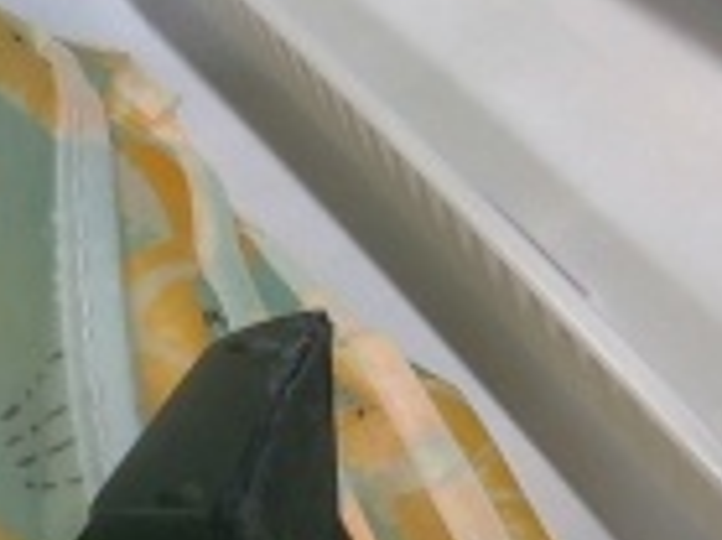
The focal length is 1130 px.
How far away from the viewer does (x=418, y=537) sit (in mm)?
164

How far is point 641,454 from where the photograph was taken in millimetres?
172

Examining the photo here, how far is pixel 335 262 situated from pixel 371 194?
0.053 feet

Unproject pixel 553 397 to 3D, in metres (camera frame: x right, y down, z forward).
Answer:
(0.033, 0.022, 0.188)

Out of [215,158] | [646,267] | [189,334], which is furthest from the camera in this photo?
[215,158]

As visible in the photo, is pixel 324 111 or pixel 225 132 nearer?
pixel 324 111

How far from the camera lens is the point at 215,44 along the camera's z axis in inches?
10.58

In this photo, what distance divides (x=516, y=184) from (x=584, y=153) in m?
0.014

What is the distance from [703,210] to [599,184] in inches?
0.82

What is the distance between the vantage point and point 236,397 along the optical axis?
0.086 metres

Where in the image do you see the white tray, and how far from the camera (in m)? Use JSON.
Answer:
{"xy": [693, 262], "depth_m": 0.195}

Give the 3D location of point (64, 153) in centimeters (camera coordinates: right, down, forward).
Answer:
(-3.1, -1.2, 13.0)

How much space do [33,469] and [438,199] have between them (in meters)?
0.090

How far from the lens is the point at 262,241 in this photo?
22.1 centimetres

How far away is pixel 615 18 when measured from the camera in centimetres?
23.4

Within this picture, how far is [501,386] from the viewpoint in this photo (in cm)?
19.5

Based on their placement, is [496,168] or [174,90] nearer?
[496,168]

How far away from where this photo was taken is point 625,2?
9.27 inches
